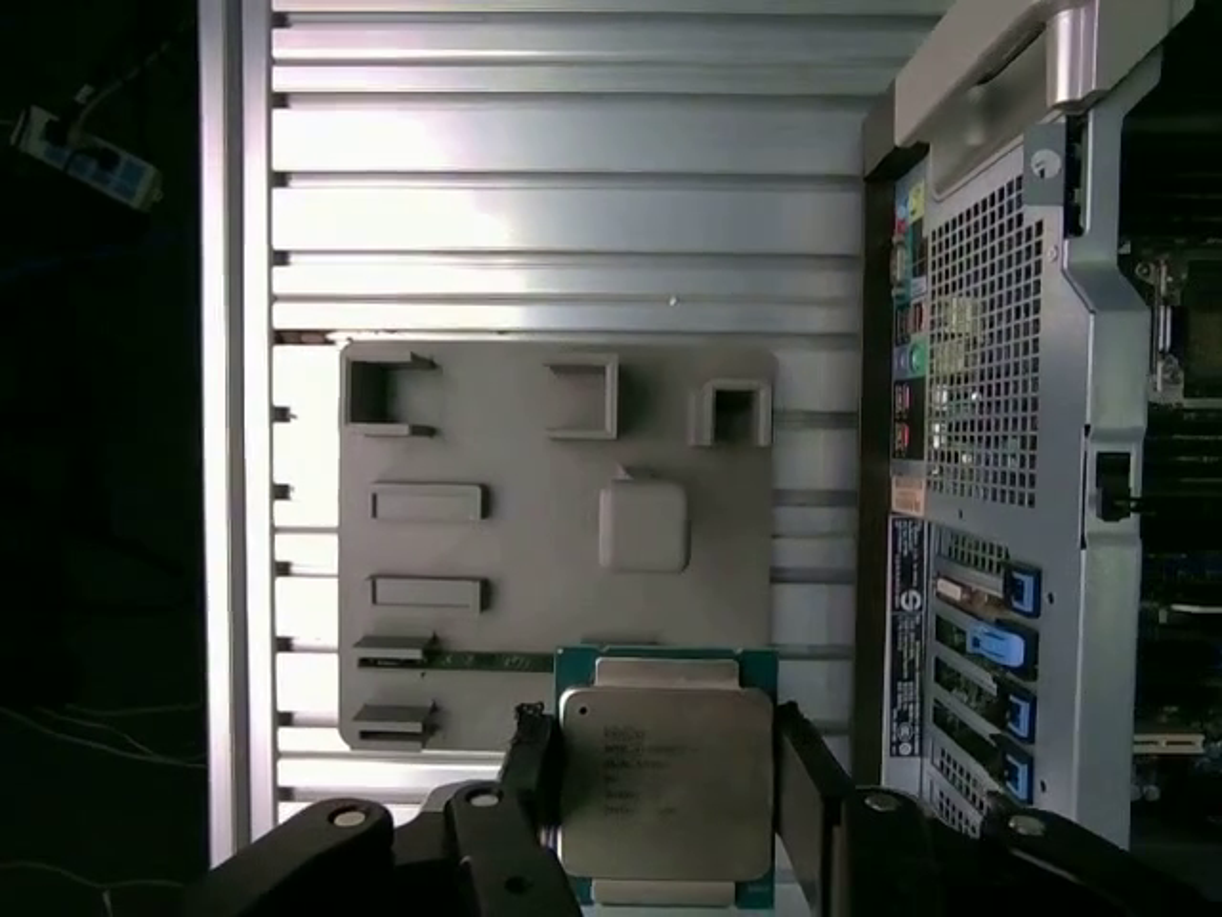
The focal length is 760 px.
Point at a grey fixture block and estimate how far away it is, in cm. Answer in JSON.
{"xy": [396, 501], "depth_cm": 36.8}
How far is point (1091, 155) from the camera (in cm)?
22.3
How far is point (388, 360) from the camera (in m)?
0.340
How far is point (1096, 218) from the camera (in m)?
0.223
